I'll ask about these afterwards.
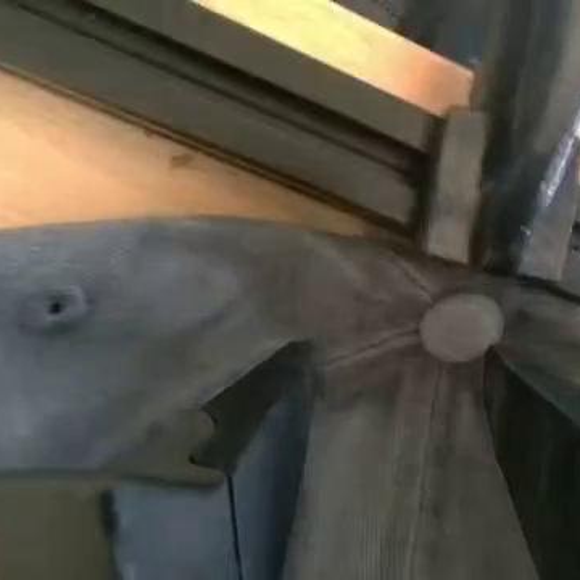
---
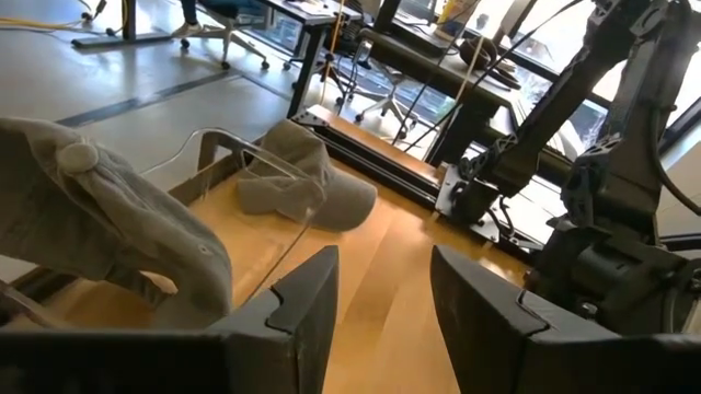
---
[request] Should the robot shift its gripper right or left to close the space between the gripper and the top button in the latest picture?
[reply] left
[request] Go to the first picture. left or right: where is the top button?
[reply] right
